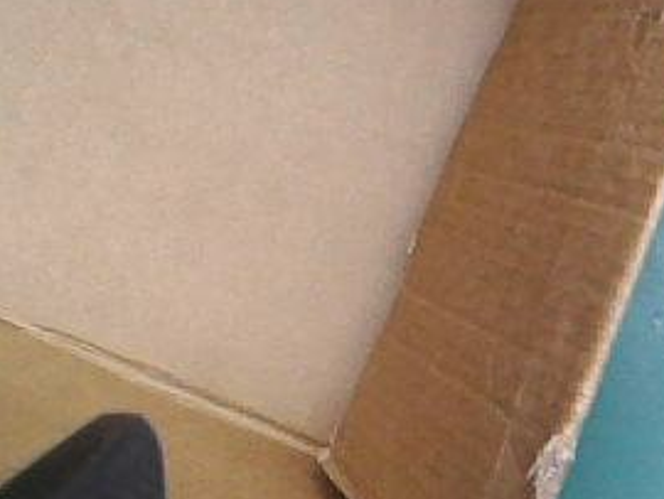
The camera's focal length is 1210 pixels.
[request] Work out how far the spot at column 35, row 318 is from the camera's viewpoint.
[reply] Its depth is about 0.357 m.
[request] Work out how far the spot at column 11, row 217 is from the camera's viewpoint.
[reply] Its depth is about 0.360 m.
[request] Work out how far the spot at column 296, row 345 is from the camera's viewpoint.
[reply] Its depth is about 0.345 m.
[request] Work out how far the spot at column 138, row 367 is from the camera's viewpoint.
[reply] Its depth is about 0.352 m.
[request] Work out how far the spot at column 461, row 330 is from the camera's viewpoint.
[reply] Its depth is about 0.287 m.
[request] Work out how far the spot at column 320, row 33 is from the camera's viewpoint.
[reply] Its depth is about 0.349 m.
